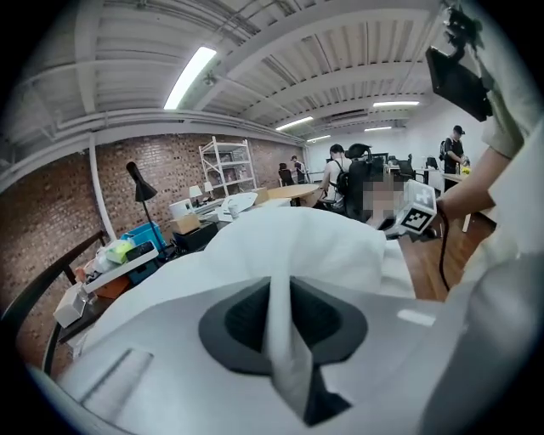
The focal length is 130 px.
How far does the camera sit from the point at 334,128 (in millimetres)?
4798

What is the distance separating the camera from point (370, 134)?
4229 millimetres

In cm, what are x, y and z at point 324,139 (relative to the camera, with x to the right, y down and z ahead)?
(219.9, -338.2, 514.6)

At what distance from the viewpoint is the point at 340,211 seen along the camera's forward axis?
4.441 ft

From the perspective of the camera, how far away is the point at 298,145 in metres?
5.685

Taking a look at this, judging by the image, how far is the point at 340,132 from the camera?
4738 mm

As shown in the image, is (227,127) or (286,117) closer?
(227,127)

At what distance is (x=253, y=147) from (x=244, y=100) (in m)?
1.558

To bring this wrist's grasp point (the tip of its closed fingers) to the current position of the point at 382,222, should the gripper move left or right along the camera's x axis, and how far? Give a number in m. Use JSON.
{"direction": "right", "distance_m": 0.303}

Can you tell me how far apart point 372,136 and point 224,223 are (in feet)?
21.373

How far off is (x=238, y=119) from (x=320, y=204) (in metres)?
2.926

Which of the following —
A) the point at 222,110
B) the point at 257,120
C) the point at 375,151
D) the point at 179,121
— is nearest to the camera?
the point at 179,121

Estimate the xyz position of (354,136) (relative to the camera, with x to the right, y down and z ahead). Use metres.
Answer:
(3.398, -3.390, 4.571)

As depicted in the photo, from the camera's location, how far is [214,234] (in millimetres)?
694

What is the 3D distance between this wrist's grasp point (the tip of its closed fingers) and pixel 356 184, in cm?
137.9

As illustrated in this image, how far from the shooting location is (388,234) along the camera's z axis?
0.266 m

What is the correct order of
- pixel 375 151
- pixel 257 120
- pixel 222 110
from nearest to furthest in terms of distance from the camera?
pixel 222 110 → pixel 257 120 → pixel 375 151

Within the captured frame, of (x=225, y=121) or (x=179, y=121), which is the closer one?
(x=179, y=121)

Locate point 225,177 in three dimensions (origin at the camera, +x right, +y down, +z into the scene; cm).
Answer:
(-121.6, -88.8, 295.6)

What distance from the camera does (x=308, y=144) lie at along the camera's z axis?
5.536 metres

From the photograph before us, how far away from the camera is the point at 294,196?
1.391 meters

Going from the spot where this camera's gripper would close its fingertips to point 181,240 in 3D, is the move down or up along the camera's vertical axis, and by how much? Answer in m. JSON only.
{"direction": "down", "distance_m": 0.087}

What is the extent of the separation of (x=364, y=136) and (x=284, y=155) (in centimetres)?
363.6

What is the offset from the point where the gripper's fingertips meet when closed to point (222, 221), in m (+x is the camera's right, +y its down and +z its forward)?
(-0.421, 0.001, 0.842)

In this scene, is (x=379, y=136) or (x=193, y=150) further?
(x=379, y=136)

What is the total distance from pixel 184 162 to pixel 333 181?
2837mm

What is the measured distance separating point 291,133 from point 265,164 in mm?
2055
